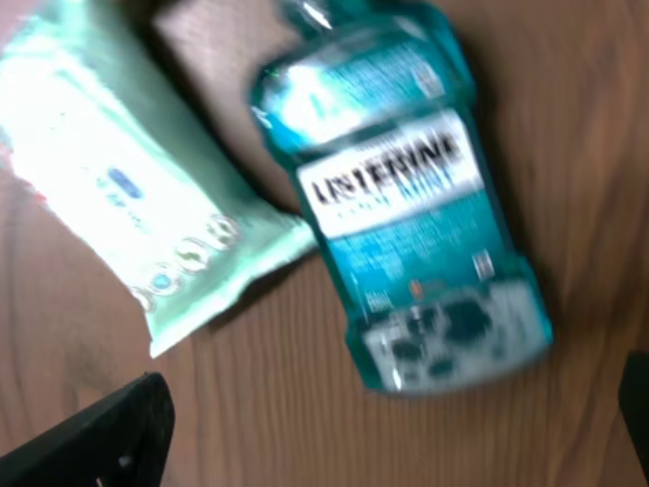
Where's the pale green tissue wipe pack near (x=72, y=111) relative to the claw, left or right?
left
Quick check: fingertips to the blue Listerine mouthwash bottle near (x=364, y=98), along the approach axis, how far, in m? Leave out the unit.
0.076
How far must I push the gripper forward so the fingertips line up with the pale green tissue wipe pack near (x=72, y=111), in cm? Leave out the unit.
8.5
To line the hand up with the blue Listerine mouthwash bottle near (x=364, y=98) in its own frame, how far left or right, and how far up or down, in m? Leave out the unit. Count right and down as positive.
-0.006, -0.053
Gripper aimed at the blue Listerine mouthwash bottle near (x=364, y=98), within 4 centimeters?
Nope.
